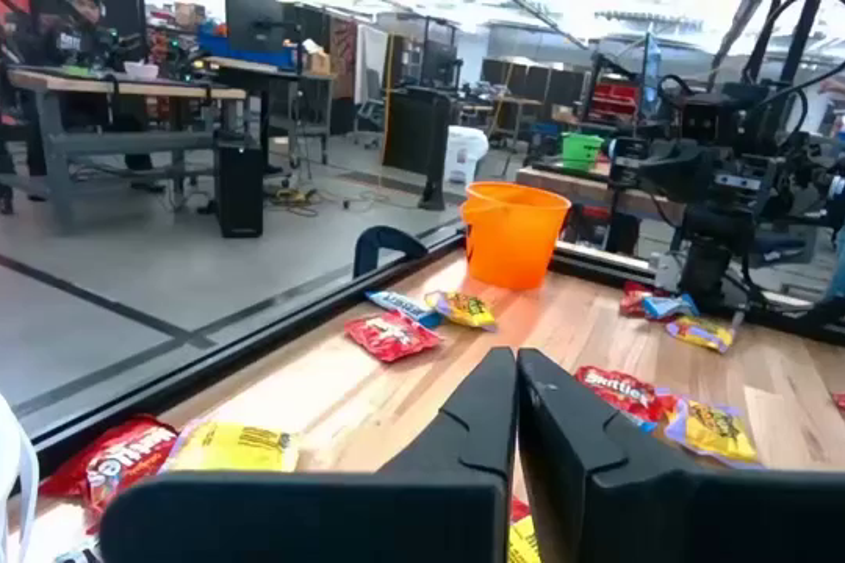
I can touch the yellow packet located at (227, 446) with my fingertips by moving 16cm left, 14cm down and 16cm forward.
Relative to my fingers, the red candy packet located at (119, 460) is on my left.
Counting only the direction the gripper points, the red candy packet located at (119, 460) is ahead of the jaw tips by 14cm.
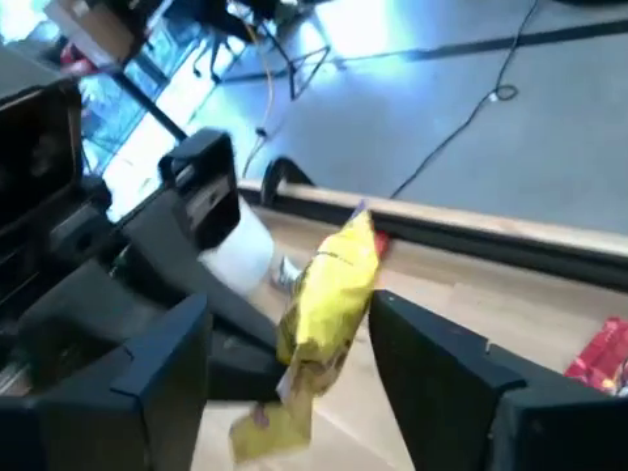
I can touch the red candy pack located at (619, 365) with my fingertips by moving 22cm right, 12cm down and 13cm forward.
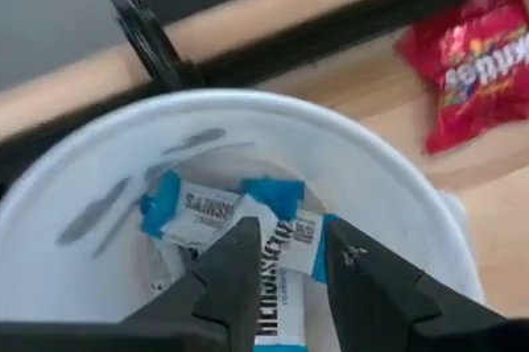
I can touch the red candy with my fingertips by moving 10cm right, 4cm up and 13cm forward.
